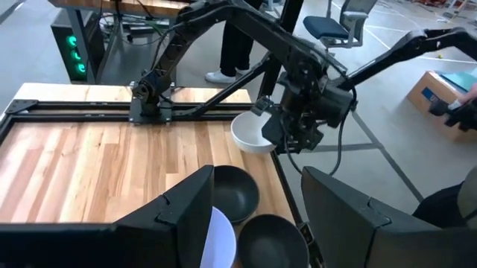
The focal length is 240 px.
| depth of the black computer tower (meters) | 1.87 |
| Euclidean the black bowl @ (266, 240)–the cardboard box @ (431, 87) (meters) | 3.35 |
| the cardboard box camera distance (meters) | 2.88 |
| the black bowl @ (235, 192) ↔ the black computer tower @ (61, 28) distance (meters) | 2.11 |
